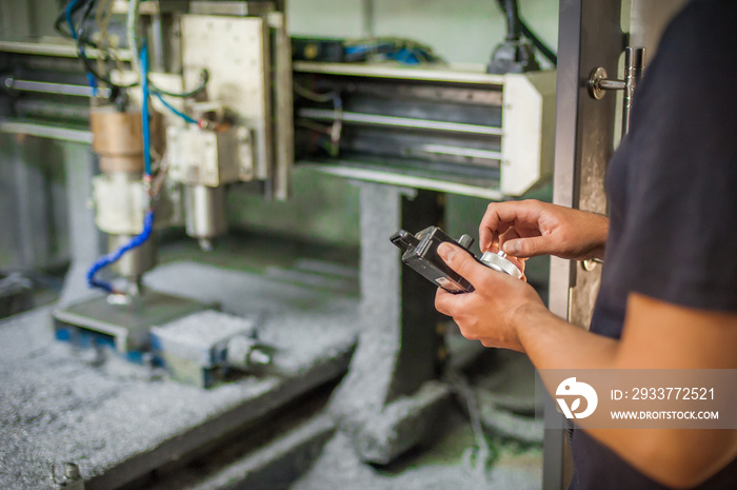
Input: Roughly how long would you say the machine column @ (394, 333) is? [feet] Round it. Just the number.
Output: 2
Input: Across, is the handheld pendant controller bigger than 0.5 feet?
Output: no
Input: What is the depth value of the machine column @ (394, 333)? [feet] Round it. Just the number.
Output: 7
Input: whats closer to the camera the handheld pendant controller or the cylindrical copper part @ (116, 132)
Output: handheld pendant controller
